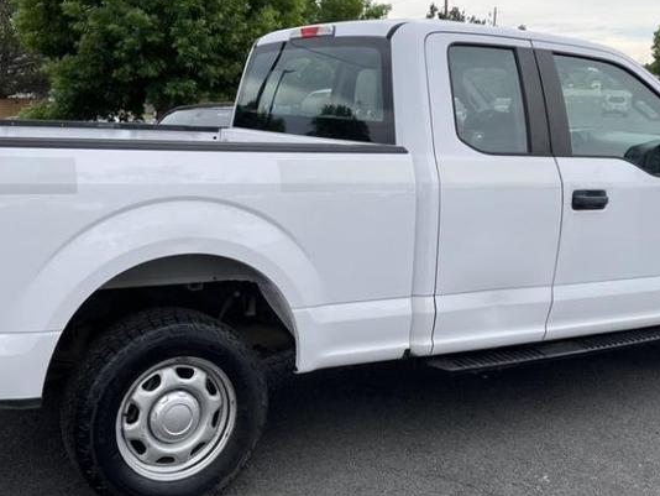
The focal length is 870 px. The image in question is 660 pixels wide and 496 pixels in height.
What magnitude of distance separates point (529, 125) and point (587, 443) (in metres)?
1.58

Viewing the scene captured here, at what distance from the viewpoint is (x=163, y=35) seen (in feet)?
59.0

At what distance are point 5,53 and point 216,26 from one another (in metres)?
42.8

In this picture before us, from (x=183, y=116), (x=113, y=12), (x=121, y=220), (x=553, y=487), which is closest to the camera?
(x=121, y=220)

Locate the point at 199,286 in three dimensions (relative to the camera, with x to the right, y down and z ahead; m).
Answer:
(-0.57, 0.17, 3.78)

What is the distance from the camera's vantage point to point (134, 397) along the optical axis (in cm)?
336

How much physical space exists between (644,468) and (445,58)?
209 cm

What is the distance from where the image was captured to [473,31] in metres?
4.07

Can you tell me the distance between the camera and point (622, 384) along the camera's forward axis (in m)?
5.23

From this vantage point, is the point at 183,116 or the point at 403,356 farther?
the point at 183,116

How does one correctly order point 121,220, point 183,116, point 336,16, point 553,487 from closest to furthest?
point 121,220
point 553,487
point 183,116
point 336,16

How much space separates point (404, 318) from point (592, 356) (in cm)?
240

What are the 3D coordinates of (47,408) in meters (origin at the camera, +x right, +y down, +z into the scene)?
(-1.52, 0.87, 4.68)

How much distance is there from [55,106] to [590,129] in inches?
687

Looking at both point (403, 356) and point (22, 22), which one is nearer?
point (403, 356)

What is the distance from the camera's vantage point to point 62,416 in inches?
131

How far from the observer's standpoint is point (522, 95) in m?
4.21

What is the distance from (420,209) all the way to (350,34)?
1026 mm

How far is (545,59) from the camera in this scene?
4286 millimetres

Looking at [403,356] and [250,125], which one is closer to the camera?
[403,356]

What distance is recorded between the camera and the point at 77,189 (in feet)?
10.1

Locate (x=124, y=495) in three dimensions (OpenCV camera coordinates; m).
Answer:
(-0.80, 0.96, 3.38)

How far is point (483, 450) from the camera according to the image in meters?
4.21
